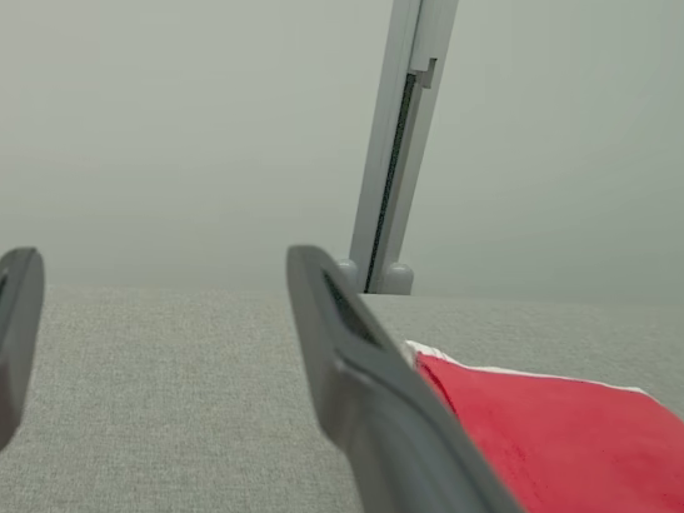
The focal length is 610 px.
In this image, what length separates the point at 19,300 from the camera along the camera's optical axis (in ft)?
0.265

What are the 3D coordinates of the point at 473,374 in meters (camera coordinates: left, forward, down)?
(-0.059, 0.317, 0.055)

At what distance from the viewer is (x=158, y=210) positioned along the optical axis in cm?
75.2

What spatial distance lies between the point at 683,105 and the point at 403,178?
1.098ft

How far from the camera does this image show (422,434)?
7.5 cm

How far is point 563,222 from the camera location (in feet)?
2.882

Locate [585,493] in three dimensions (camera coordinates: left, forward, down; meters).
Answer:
(-0.087, 0.260, 0.087)

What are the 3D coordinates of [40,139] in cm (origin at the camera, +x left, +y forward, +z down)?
(35.6, 67.3, -14.0)

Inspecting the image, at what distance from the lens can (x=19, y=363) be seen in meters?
0.078

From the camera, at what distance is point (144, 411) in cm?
32.4

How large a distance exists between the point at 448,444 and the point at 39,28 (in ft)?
2.300

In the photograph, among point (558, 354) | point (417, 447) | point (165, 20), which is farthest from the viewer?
point (165, 20)

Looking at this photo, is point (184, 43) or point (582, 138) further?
point (582, 138)

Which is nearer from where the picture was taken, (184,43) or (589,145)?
(184,43)

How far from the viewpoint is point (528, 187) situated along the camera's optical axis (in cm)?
84.6

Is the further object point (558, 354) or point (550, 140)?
point (550, 140)

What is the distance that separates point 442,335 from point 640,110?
1.690 feet

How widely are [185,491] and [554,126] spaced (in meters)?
0.674

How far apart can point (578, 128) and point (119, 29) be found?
558 millimetres

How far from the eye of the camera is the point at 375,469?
0.076 meters

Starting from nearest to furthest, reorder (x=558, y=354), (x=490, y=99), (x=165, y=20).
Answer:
(x=558, y=354) → (x=165, y=20) → (x=490, y=99)

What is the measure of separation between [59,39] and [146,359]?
45.0 cm

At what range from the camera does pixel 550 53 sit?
0.769m
